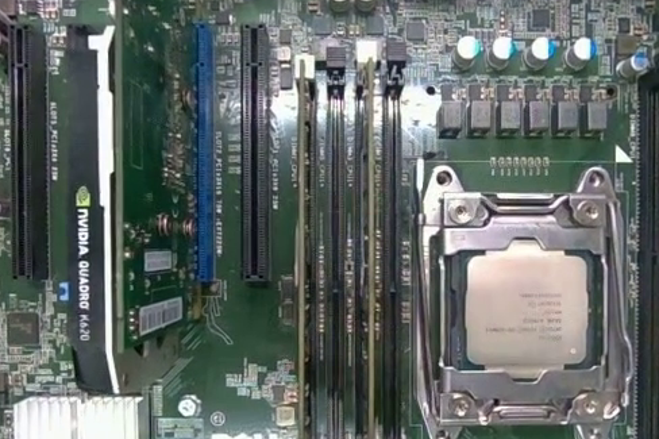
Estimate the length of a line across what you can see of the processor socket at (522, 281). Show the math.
Physical size ≈ 8.3 cm
Opposite edges: (522, 193), (522, 423)
Apparent size = 423 - 193 = 230 px
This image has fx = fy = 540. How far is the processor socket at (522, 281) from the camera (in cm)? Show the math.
Depth = focal length · physical size / apparent size = 540 · 8.3 / 230 = 19.5 cm
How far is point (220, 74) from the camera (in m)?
0.194
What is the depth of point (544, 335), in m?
0.189
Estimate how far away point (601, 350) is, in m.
0.191
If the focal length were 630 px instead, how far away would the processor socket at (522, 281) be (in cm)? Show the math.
Depth = focal length · physical size / apparent size = 630 · 8.3 / 230 = 22.7 cm
